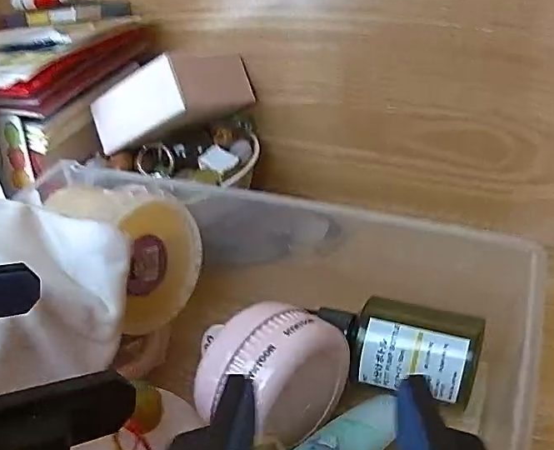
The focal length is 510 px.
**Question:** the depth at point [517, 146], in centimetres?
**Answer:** 26.8 cm

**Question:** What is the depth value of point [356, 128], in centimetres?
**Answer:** 30.9 cm

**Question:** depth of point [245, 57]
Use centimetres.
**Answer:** 31.6 cm

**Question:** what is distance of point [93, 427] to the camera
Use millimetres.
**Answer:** 118 mm

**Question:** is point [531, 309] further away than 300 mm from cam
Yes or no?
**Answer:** no

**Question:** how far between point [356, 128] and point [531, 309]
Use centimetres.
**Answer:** 17.7 cm

